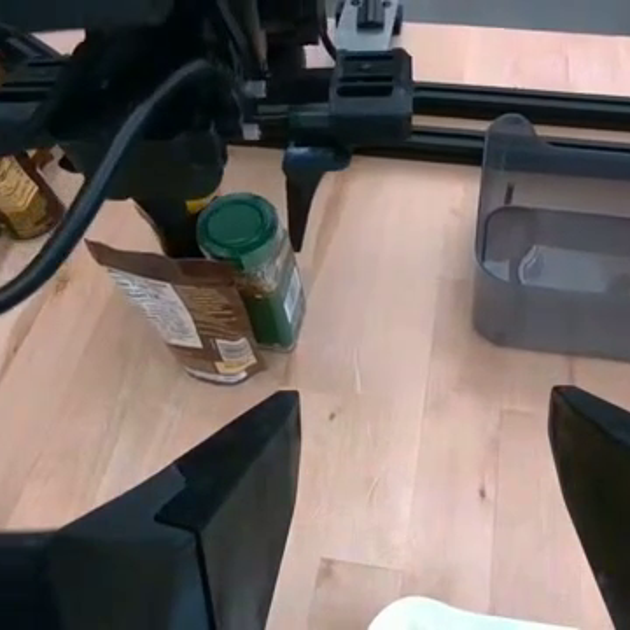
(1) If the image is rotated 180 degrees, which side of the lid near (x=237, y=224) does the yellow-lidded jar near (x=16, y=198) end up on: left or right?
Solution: Right
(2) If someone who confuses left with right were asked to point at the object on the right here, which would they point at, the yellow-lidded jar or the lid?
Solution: The yellow-lidded jar
